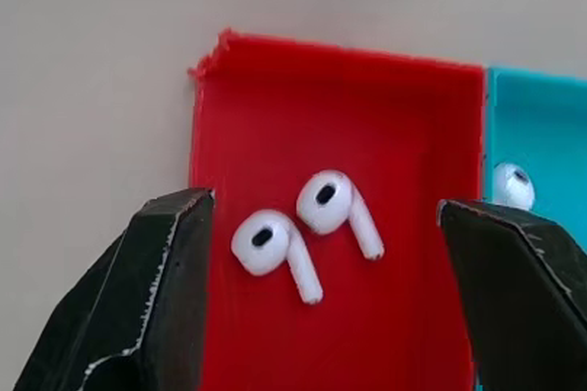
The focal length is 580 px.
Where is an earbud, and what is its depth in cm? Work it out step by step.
Location: (330, 201)
Endpoints: (308, 181), (382, 255)
Size in pixels = sqrt((382 - 308)^2 + (255 - 181)^2) = 105 px
Real size ≈ 3.2 cm
Depth = focal length * real size / size in pixels = 580 * 3.2 / 105 = 17.7 cm
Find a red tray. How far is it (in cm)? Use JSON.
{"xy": [272, 135], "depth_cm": 16.8}
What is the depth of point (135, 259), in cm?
7.1
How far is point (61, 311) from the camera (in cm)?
6.7
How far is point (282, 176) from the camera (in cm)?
16.9
